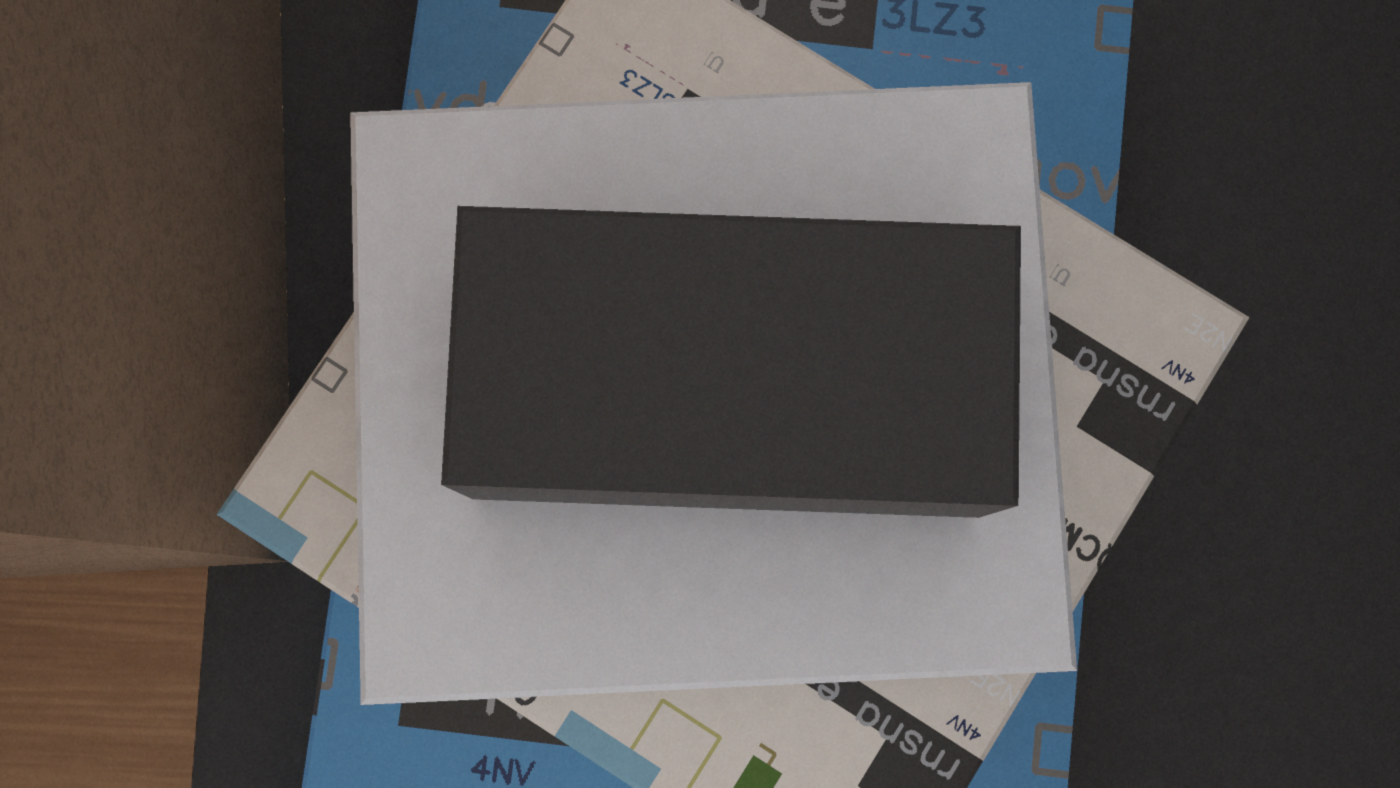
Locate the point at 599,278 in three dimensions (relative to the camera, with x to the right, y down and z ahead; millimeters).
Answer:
(-11, -13, 169)

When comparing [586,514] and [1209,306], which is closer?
[586,514]

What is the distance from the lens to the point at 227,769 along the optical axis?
0.296m

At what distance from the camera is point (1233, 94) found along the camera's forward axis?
12.39 inches

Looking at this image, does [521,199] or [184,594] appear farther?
[184,594]

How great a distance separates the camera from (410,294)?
19.5 centimetres

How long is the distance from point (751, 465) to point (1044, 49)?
0.513 feet

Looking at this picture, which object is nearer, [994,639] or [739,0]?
[994,639]

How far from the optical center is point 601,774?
274 mm

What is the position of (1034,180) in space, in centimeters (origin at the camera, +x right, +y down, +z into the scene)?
(4.3, -2.7, 19.7)

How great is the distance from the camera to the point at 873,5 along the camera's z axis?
0.293 meters

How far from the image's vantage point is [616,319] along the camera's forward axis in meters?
0.169

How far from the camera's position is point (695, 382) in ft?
0.551

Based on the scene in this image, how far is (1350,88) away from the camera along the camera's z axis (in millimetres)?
315

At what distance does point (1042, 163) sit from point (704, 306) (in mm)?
140

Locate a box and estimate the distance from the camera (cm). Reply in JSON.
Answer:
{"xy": [734, 362], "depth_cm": 16.8}

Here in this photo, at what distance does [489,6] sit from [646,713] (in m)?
0.144

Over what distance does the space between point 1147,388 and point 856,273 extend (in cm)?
7.3
